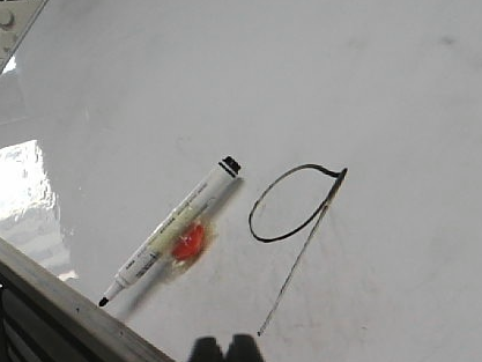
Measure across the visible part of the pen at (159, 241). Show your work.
Physical size ≈ 14.4 cm
Edge pixels: (99, 305), (236, 162)
Size in pixels = √((236 − 99)² + (305 − 162)²) = 198 px
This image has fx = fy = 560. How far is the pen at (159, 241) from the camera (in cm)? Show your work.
Distance from the camera = focal length × physical size ÷ size in pixels = 560 × 14.4 ÷ 198 = 40.7 cm
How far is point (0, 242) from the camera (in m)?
0.613
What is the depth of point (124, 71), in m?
0.608
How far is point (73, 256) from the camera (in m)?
0.504
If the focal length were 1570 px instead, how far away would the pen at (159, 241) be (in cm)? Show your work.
Distance from the camera = focal length × physical size ÷ size in pixels = 1570 × 14.4 ÷ 198 = 114.2 cm
